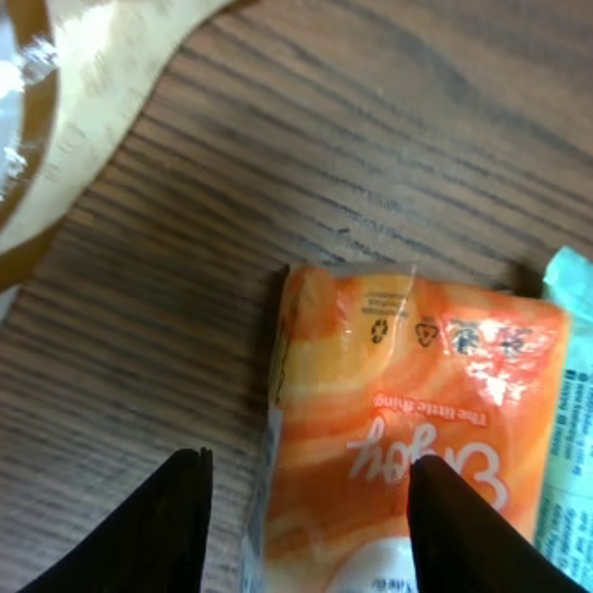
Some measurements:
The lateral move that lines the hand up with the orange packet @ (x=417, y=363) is 0.02 m right.
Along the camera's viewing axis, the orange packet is 0.10 m out.
